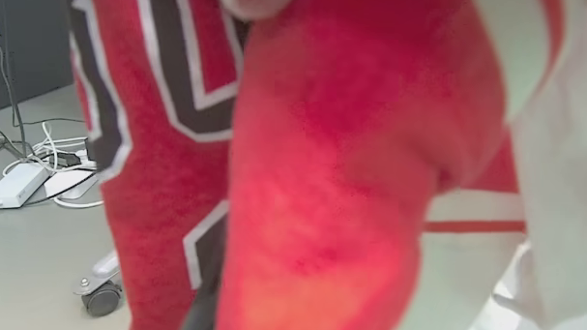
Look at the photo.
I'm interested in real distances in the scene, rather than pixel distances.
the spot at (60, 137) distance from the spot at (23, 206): 39.3 cm
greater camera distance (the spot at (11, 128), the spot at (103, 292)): the spot at (11, 128)
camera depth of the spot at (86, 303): 77.9 cm
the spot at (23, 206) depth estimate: 112.9 cm
